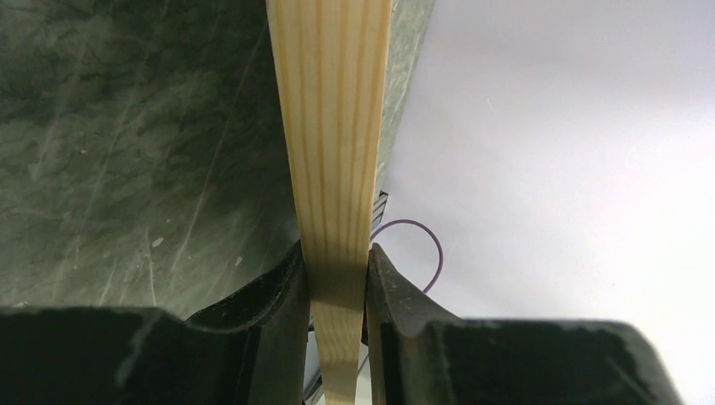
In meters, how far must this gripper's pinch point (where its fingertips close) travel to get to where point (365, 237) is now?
0.042

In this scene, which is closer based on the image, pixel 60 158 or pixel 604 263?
pixel 60 158

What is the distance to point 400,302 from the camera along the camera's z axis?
0.085 meters

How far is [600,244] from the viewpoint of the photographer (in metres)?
0.638

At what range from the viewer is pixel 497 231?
708 millimetres

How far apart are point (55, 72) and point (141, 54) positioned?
4.0 centimetres

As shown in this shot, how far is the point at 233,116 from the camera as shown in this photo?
25.7cm

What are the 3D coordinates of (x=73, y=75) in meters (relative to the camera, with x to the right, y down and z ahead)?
(-0.122, -0.056, 0.155)

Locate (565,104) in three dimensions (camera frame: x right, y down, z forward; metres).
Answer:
(0.347, -0.167, 0.599)

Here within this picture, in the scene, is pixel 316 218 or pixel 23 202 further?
pixel 23 202

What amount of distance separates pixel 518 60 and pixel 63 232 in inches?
25.71

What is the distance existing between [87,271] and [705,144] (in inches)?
30.05

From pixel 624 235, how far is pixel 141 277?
2.339ft

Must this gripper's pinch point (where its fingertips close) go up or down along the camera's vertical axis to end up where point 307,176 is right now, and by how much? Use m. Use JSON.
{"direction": "up", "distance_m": 0.025}

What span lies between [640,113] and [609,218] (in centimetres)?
17.6

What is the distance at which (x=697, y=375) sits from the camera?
640 millimetres

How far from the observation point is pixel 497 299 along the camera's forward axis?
2.462 ft

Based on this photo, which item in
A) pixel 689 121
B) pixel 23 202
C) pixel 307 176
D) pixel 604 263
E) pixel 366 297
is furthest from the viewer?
pixel 604 263

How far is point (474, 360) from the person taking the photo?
0.103 feet

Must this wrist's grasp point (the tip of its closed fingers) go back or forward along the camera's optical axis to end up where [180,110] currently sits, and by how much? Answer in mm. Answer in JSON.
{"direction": "forward", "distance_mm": 64}

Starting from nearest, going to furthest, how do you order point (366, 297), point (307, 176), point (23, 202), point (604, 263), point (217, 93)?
point (307, 176) < point (366, 297) < point (23, 202) < point (217, 93) < point (604, 263)

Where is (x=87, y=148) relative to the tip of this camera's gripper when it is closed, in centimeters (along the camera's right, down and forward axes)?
(-12.3, -4.4, 2.3)

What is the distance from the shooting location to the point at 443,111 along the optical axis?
685mm

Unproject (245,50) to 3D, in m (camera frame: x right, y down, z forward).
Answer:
(-0.074, -0.104, 0.243)

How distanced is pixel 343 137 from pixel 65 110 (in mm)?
147

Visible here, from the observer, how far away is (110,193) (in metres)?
0.192

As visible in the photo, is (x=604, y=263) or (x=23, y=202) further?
(x=604, y=263)
